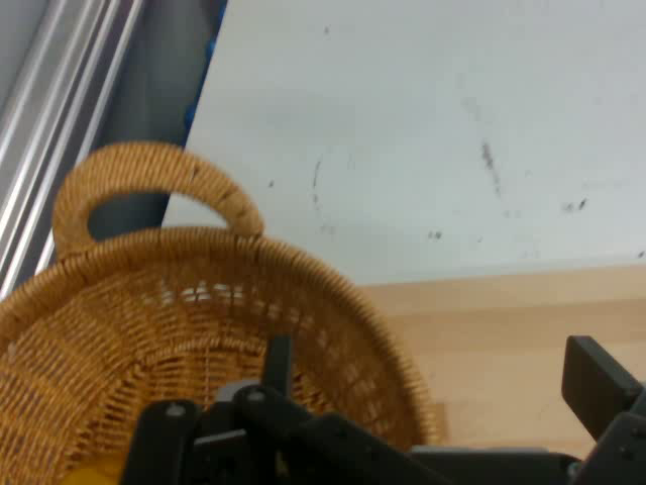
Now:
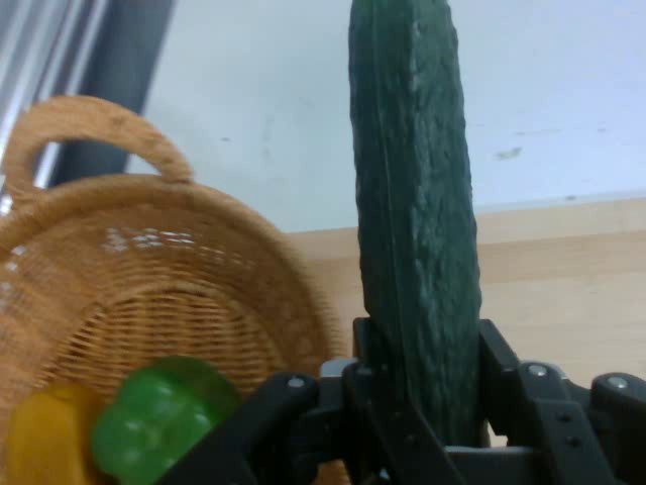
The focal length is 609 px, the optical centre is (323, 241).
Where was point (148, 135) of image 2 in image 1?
[223, 186]
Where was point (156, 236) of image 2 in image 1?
[208, 290]
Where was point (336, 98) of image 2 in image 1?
[385, 148]
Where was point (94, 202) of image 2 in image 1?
[147, 254]
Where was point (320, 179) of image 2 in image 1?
[371, 231]
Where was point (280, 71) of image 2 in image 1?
[324, 118]
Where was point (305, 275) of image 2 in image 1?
[392, 340]
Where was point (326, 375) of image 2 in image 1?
on the gripper
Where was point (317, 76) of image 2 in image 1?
[363, 125]
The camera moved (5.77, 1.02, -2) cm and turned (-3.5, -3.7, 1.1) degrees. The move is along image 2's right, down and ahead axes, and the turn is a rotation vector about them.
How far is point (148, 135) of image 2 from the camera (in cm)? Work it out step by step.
In image 1: (223, 186)
Lens distortion: small
Corrected for the turn = (223, 186) rotated by (3.5, 3.7, -1.1) degrees = (261, 150)
Shift in x = 261 − 148 = 113 px
Pixels from centre = 261 − 323 = -62 px
Depth = (focal length × move right − pixels from centre × move ahead) / shift = (609 × 5.77 − (-62) × (-2)) / 113 = (3513.93 − 124) / 113 = 3389.93 / 113 = 30.0 cm
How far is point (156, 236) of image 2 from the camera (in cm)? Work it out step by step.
In image 1: (208, 290)
Lens distortion: small
Corrected for the turn = (208, 290) rotated by (3.5, 3.7, -1.1) degrees = (249, 254)
Shift in x = 249 − 156 = 93 px
Pixels from centre = 249 − 323 = -74 px
Depth = (focal length × move right − pixels from centre × move ahead) / shift = (609 × 5.77 − (-74) × (-2)) / 93 = (3513.93 − 148) / 93 = 3365.93 / 93 = 36.2 cm
